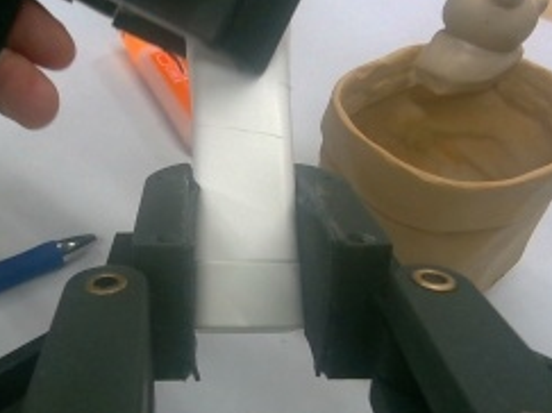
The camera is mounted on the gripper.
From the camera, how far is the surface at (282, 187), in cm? ~8.9 cm
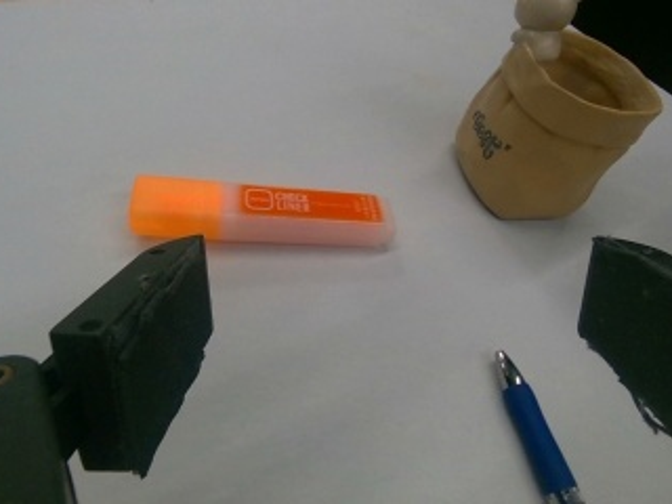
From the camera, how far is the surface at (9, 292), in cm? ~17.0 cm
